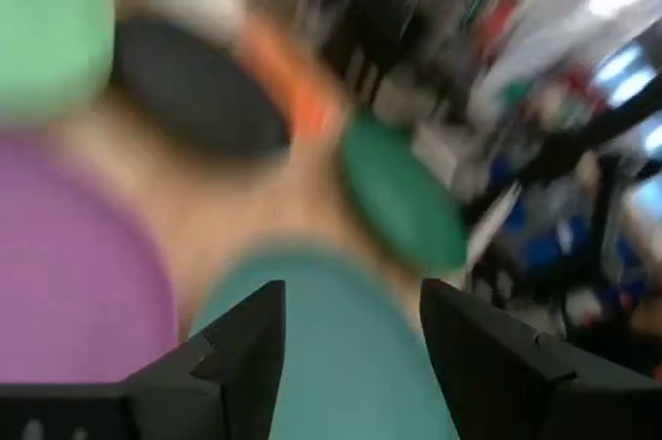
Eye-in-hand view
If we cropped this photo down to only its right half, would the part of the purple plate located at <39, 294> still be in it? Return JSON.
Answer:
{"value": "no"}
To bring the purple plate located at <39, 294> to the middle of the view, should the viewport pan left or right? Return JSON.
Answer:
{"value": "left"}
